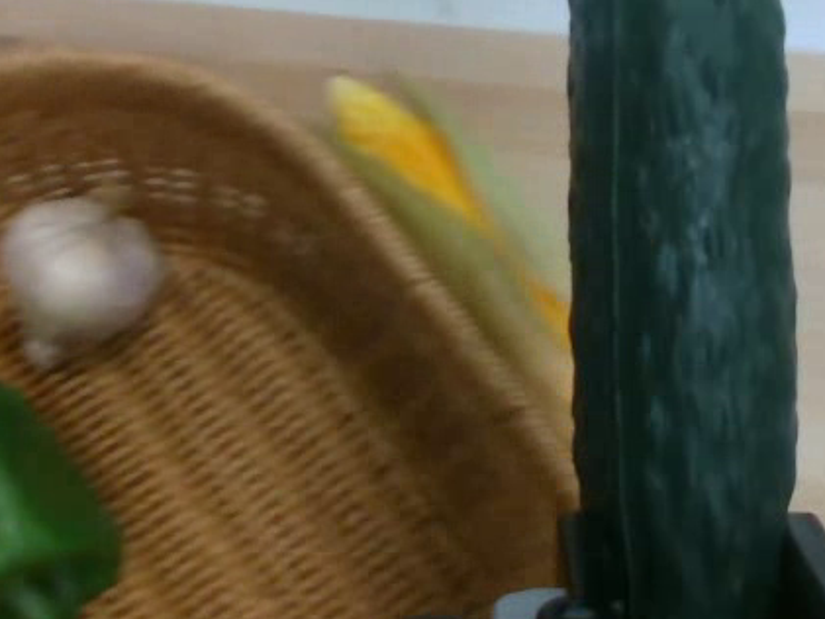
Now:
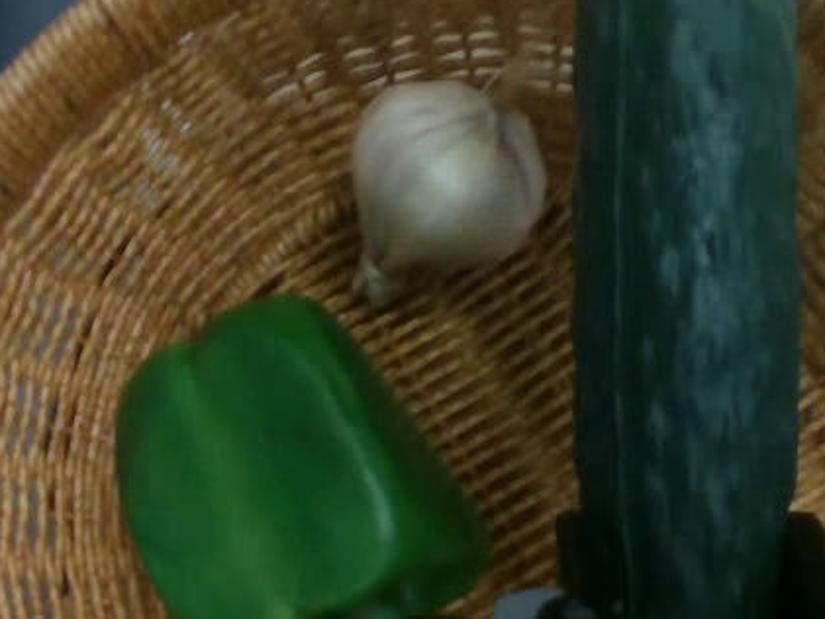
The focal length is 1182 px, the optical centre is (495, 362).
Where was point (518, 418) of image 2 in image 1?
[154, 445]
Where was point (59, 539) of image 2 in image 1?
out of view
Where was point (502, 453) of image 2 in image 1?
[144, 474]
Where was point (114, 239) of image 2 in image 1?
out of view
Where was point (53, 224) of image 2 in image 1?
out of view
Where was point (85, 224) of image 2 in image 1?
out of view
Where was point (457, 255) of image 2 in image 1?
[87, 327]
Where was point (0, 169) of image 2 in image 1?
out of view
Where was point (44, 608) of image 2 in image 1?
out of view
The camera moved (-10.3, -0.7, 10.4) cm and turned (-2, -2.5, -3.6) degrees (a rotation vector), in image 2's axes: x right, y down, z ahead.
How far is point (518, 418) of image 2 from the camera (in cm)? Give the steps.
In image 1: (154, 445)
Lens distortion: small
Corrected for the turn = (154, 445) rotated by (2, 2.5, 3.6) degrees = (206, 383)
Parallax in x = 206 - 518 = -312 px
Pixels from centre = 206 - 495 = -289 px
Depth = (focal length * move right - pixels from centre * move ahead) / parallax = (1182 * (-10.3) - (-289) * 10.4) / (-312) = (-12174.6 - (-3005.6)) / (-312) = -9169 / (-312) = 29.4 cm
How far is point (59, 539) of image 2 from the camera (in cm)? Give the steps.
In image 1: out of view, so can't triangulate
Depth by eye ≈ 30.2 cm
